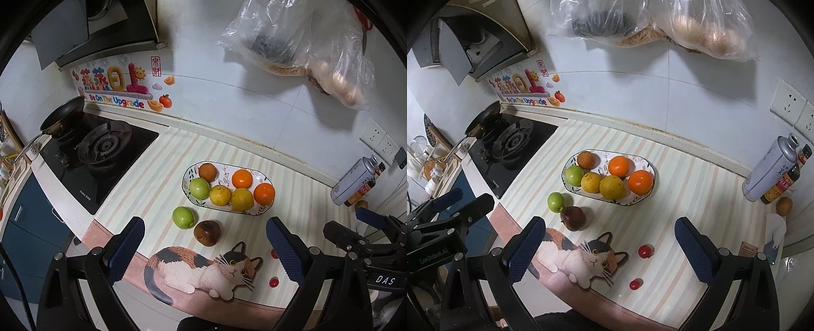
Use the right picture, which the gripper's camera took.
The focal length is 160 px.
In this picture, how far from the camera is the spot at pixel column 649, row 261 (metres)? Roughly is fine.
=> I'd say 0.31 metres.
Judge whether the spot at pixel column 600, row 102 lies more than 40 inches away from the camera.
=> no
